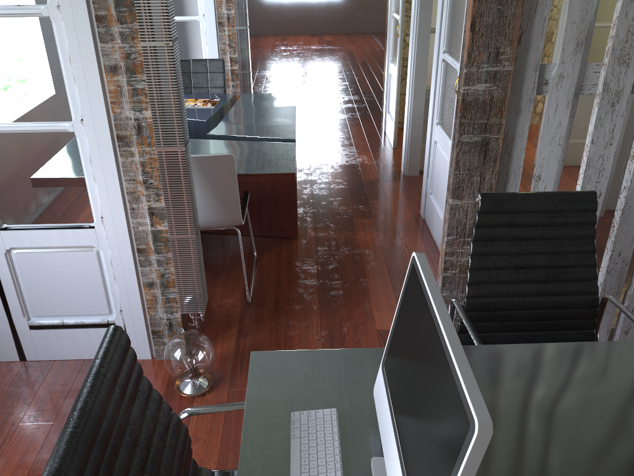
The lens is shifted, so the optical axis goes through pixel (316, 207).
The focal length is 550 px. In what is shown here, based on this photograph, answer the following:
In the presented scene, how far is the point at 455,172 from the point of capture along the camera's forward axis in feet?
7.08

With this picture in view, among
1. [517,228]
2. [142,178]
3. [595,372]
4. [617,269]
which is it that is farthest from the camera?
[617,269]

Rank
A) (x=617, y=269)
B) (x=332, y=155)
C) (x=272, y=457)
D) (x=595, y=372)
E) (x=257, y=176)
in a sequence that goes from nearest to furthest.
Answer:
(x=272, y=457), (x=595, y=372), (x=617, y=269), (x=257, y=176), (x=332, y=155)

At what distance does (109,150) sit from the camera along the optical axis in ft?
7.14

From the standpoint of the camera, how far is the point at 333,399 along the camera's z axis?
1446 mm

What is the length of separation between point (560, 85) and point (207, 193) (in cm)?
163

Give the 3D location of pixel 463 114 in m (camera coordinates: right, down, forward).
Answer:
(0.55, -0.35, 2.05)

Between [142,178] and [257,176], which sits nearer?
[142,178]

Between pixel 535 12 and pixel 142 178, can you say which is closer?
pixel 535 12

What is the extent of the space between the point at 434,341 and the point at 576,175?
13.7 feet

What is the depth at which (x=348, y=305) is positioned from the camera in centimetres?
303

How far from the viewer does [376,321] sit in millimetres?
2894

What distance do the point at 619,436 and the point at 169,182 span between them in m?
1.72

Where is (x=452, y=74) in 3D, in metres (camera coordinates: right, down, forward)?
(0.79, -0.77, 3.17)

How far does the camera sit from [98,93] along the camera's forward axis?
2076mm

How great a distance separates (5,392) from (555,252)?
2.41 meters

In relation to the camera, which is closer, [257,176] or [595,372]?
[595,372]

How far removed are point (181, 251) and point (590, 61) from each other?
646cm

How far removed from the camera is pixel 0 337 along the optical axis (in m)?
2.58

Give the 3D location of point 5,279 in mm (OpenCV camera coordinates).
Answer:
(-1388, 322, 2441)

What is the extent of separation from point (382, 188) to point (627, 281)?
1.86 metres

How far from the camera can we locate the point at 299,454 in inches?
50.4

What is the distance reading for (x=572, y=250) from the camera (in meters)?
1.95
